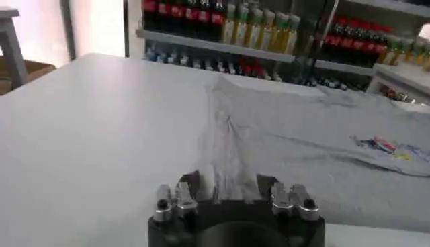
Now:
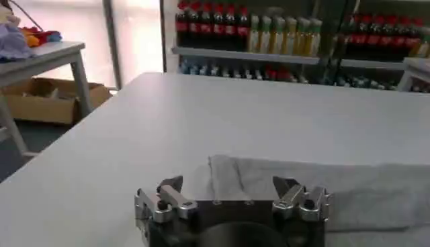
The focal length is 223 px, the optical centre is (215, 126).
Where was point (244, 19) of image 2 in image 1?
[220, 5]
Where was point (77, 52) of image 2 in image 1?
[6, 19]
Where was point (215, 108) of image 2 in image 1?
[180, 106]
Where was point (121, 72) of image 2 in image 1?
[77, 55]
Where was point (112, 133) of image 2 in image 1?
[12, 140]
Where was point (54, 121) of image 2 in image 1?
out of view
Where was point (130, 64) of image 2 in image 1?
[88, 45]
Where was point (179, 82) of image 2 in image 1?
[136, 69]
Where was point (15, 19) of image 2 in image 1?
out of view
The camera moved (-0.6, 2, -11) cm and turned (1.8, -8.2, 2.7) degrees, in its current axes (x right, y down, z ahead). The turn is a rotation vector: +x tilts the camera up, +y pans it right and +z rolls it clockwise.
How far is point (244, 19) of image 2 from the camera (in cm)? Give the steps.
In image 1: (220, 5)
Lens distortion: small
Without the rotation = (220, 5) rotated by (-1.8, 8.2, -2.7) degrees = (246, 12)
Parallax in y = 12 − 19 = -7 px, too small to triangulate
Depth ≈ 127.5 cm
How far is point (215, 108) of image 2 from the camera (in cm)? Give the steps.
In image 1: (180, 106)
Lens distortion: small
Without the rotation = (180, 106) rotated by (-1.8, 8.2, -2.7) degrees = (212, 114)
Parallax in y = 114 − 108 = 6 px, too small to triangulate
Depth ≈ 48.2 cm
